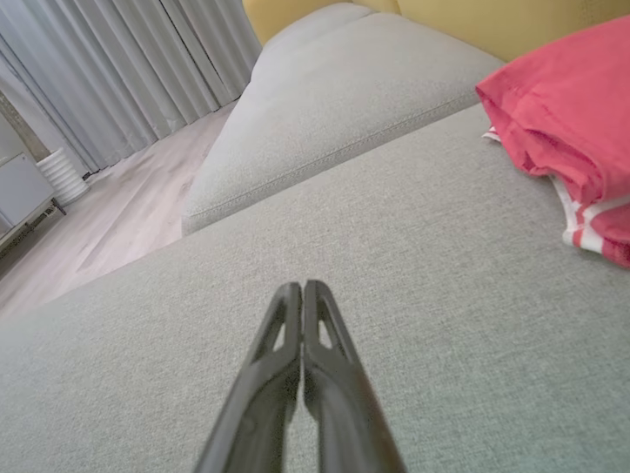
**Question:** Distance, pixel [504, 167] to pixel [390, 188]? Report lengths in cm. Digits only.
**Answer:** 7.9

**Question:** Estimate how far from the lens pixel [627, 419] is. Report lengths in cm. Digits only.
**Answer:** 14.2

**Question:** Distance from camera to pixel [390, 188] minus distance to pixel [567, 87]: what is it? Report lengths in cm. Digits only.
**Answer:** 8.2

